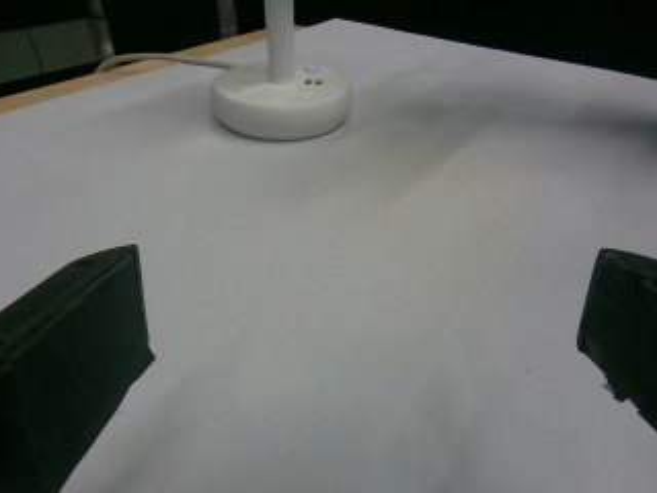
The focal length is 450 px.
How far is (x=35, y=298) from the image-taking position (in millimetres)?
70

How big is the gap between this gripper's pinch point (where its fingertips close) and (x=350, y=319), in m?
0.098

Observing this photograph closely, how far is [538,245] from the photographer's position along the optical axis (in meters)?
0.258

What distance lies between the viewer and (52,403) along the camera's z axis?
0.064 meters

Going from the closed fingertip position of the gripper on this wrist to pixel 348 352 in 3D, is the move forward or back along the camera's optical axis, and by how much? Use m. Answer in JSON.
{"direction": "forward", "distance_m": 0.080}

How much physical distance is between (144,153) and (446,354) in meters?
0.258

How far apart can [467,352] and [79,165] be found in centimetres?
28.3

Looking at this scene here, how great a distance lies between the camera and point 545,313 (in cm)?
21.7

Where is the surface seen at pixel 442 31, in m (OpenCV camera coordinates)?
(0.165, -0.311, 0.646)

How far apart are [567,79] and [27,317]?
56.4 cm

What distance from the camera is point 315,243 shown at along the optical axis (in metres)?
0.252

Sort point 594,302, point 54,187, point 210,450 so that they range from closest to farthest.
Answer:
point 594,302
point 210,450
point 54,187

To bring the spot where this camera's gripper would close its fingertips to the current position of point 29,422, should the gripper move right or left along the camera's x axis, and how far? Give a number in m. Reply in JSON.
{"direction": "left", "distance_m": 0.049}

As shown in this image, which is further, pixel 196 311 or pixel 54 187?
pixel 54 187

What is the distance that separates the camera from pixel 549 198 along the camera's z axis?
11.79 inches

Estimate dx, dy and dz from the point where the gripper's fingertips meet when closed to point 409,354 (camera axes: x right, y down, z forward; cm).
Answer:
(2.8, 3.9, 8.0)

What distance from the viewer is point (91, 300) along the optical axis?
73 mm

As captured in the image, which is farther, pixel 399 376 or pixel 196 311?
pixel 196 311

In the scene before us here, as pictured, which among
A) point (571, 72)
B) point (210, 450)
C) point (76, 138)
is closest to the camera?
point (210, 450)

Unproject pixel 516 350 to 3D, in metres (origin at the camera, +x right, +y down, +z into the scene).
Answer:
(0.083, 0.046, 0.198)

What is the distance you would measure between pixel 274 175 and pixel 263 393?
171 millimetres

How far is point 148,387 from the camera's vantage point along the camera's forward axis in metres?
0.175

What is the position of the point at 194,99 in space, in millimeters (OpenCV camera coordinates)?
(-126, -137, 413)

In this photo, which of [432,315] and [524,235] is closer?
[432,315]

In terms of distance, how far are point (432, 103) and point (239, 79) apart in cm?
18.0

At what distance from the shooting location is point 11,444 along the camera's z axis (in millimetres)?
60

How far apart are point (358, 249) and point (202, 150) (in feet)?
0.519
